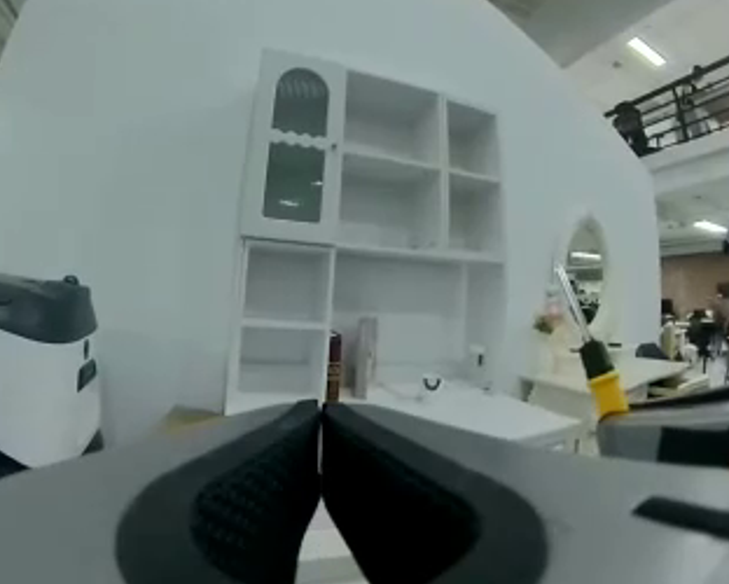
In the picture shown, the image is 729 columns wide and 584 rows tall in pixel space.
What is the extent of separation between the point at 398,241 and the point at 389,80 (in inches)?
25.18

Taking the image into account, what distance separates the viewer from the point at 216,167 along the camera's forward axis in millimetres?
1178

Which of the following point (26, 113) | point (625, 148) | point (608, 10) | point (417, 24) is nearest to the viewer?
point (26, 113)

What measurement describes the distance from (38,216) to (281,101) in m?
0.99

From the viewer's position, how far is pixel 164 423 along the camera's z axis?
0.95 m

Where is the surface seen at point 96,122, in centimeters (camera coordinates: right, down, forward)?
(-100.6, -61.3, 99.9)

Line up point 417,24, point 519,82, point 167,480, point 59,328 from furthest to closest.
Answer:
point 519,82 → point 417,24 → point 59,328 → point 167,480

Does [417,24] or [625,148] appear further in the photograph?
[625,148]

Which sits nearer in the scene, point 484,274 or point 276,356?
point 276,356

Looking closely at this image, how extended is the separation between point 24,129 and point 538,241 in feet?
7.86

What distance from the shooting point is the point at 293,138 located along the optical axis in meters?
1.02

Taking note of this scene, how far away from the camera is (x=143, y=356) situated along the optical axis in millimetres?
1122

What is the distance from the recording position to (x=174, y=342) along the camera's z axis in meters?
1.16

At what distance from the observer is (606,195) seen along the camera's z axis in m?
2.02

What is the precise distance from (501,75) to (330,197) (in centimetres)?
138.5

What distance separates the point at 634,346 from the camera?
1962 mm

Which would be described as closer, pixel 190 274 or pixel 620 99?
pixel 190 274

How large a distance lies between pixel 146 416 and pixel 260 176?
95.8cm

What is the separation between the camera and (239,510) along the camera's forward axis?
73 millimetres

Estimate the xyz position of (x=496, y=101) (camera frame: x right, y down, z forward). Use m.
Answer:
(0.728, -0.980, 1.664)

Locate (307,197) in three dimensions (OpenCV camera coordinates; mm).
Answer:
(-175, -291, 1047)

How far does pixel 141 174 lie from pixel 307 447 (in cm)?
134.1

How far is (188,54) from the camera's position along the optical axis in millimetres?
1101
